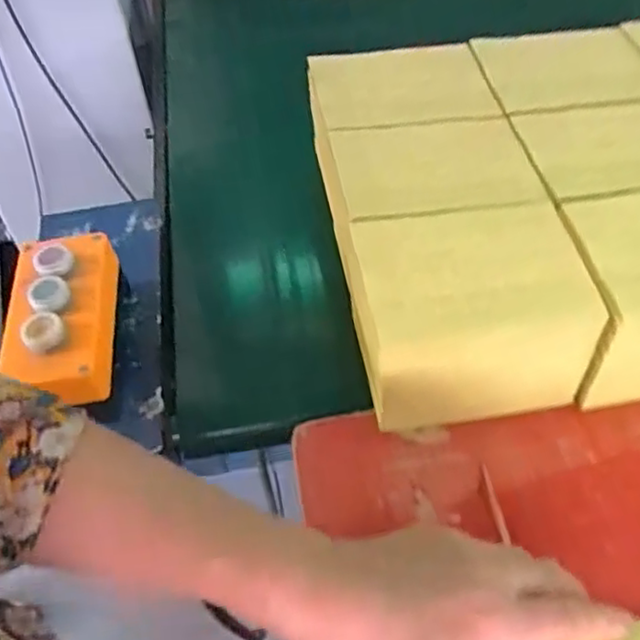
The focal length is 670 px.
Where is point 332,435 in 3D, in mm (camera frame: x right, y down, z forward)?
(10, 94, 532)

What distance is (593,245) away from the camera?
50.4cm

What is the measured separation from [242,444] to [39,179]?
748 millimetres

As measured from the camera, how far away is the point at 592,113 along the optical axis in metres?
0.608

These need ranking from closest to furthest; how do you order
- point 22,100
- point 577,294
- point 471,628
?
point 471,628 < point 577,294 < point 22,100

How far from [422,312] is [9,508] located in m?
0.283

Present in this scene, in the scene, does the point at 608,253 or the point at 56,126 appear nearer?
the point at 608,253

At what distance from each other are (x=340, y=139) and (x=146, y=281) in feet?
0.704

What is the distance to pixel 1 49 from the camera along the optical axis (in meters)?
0.933

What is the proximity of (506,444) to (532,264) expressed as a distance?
0.465 ft

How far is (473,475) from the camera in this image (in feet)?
1.634

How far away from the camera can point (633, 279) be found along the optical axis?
19.39 inches

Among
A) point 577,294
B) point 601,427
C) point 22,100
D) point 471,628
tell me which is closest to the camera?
point 471,628

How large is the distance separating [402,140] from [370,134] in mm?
30

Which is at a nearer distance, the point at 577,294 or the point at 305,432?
the point at 577,294

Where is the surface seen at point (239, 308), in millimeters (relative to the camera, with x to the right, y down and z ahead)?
(-125, -15, 1061)

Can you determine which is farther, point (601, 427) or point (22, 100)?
point (22, 100)

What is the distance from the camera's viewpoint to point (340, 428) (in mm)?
536

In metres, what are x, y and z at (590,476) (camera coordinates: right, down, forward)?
(0.204, 0.118, 0.492)

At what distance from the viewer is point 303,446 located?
1.738ft

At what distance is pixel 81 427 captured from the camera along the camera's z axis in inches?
13.45

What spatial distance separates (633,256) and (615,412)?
0.128m

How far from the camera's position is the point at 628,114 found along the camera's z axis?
608mm
